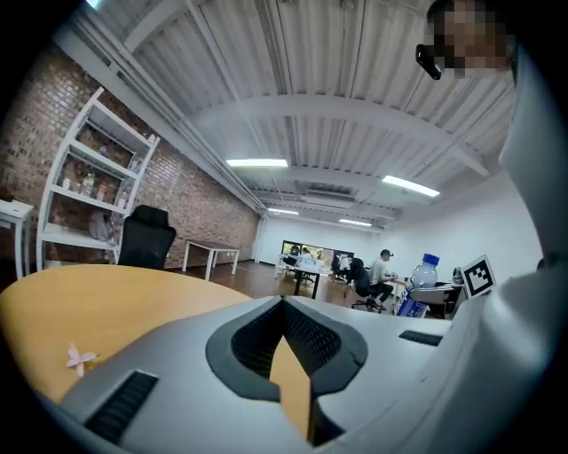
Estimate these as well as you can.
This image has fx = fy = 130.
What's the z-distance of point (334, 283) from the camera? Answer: About 4789 millimetres.
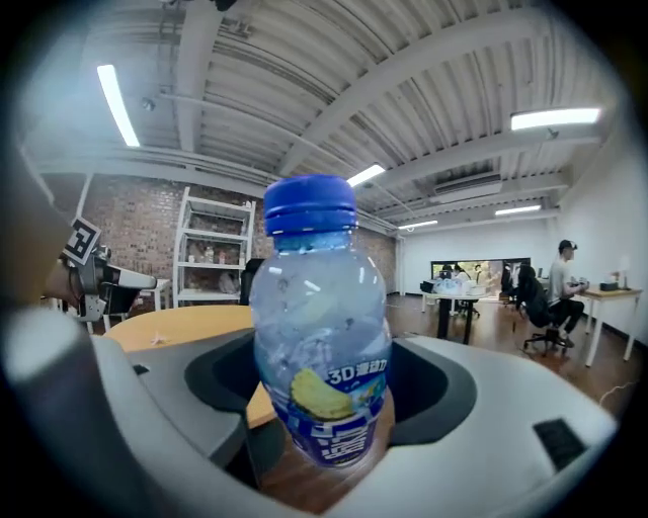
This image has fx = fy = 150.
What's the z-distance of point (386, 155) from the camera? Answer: About 2231 millimetres.
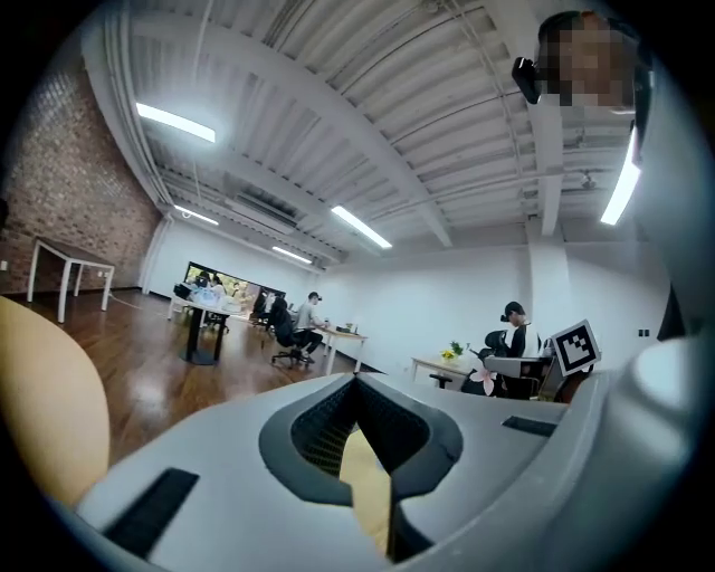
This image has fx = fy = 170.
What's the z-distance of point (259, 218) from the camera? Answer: About 3308 millimetres.
